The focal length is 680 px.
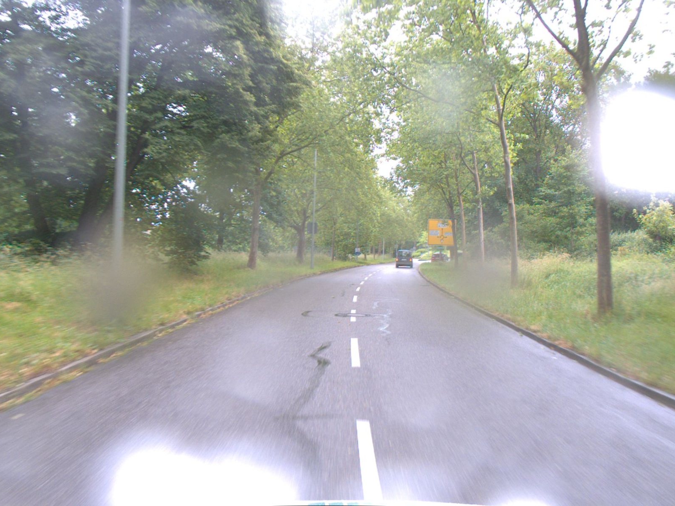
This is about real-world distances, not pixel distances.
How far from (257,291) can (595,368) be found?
1512 centimetres

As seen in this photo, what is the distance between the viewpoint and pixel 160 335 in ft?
38.6

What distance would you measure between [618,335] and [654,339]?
2.03 ft

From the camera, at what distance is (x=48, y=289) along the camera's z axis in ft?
48.5

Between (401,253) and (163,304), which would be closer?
(163,304)

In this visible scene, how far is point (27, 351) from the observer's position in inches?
320

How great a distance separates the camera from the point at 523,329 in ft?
47.5

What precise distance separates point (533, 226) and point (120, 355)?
3274cm

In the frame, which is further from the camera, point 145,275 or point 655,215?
point 655,215

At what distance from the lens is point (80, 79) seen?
67.5 feet

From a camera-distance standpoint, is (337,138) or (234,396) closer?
(234,396)

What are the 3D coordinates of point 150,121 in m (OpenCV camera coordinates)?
(-6.03, -4.06, 21.88)

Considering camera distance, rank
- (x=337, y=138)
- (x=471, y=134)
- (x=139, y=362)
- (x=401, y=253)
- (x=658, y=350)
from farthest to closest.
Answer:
(x=401, y=253), (x=337, y=138), (x=471, y=134), (x=658, y=350), (x=139, y=362)

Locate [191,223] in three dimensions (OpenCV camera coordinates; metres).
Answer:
(-5.75, -1.12, 26.77)

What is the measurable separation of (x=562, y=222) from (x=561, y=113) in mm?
12656

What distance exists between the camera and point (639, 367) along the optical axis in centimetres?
913

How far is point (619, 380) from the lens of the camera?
29.7 ft

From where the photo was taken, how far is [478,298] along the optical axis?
69.6 feet

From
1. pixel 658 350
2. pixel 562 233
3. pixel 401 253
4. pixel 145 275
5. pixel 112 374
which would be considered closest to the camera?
pixel 112 374

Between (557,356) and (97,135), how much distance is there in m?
16.2

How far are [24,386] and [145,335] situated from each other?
14.3 feet

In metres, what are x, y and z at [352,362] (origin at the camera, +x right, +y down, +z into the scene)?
(0.21, 1.40, 9.14)

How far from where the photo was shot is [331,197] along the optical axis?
7128 cm
